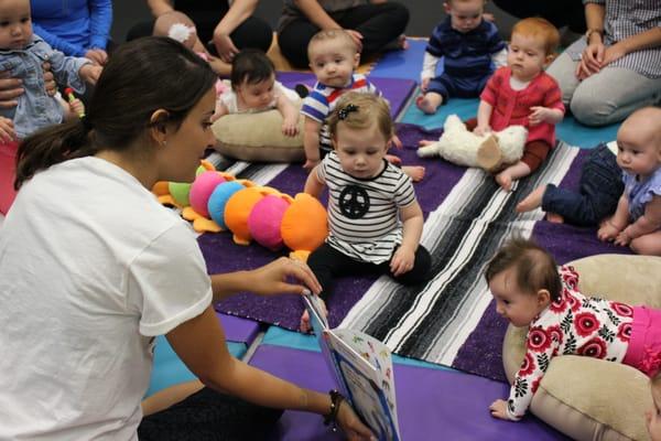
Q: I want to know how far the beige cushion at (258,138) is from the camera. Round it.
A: It's about 4.1 m away.
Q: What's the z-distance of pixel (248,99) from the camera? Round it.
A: Roughly 4.2 m from the viewpoint.
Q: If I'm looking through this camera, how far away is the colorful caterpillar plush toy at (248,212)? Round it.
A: 3.6 m from the camera.
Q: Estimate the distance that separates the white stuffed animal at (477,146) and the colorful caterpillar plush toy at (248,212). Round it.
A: The distance is about 0.9 m.
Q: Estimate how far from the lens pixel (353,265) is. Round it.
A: Estimated at 3.4 m.
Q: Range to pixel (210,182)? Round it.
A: 3.7 m, roughly.
